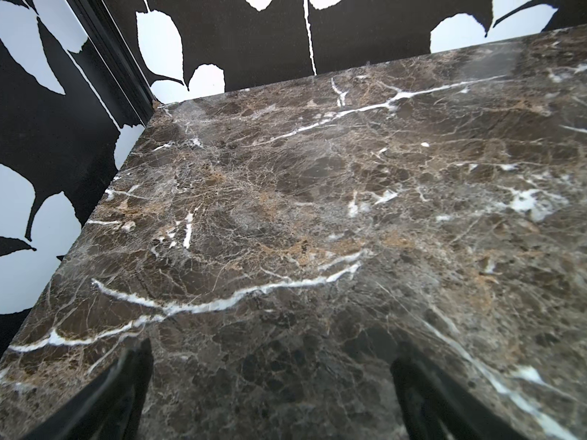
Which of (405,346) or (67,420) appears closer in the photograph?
(67,420)

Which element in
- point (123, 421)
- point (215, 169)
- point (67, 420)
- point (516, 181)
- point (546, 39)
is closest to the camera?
point (67, 420)

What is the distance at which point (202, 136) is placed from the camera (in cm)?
31.5

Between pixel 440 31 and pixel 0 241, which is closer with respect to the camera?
pixel 0 241

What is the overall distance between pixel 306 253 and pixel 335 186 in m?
0.071

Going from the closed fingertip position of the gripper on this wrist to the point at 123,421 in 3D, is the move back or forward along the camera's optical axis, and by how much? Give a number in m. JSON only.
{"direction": "back", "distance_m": 0.019}

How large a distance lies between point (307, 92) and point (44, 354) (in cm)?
37.0

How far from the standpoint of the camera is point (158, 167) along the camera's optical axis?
0.944 feet

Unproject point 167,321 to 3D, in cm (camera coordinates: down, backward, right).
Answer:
(6.9, -17.4, -9.3)

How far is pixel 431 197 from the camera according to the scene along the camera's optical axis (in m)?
0.210

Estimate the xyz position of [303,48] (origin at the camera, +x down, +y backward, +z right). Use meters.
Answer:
(-0.238, -0.363, 0.014)

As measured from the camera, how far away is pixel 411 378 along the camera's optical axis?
3.54 inches

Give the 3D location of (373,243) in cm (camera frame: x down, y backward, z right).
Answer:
(1.6, -19.2, 5.8)

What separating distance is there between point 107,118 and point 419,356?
462mm

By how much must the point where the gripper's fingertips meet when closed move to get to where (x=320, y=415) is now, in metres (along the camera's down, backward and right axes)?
(0.049, -0.039, 0.024)

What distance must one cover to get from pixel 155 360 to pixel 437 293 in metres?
0.187

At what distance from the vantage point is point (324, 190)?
229 millimetres

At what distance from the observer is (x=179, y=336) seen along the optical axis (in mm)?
166

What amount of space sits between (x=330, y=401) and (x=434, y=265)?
4.12 inches

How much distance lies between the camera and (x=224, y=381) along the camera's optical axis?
0.487 ft

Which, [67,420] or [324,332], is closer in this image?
[67,420]

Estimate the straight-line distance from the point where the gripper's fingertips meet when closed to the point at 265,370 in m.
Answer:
0.066

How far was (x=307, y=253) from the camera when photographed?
19.3 cm

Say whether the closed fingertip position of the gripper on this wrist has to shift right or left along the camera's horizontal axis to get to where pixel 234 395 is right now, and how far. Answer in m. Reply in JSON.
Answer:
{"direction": "left", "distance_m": 0.024}

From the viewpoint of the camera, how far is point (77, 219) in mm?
294

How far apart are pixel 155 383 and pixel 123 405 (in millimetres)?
90

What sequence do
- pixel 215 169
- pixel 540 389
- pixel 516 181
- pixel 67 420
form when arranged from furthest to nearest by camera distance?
1. pixel 215 169
2. pixel 516 181
3. pixel 540 389
4. pixel 67 420
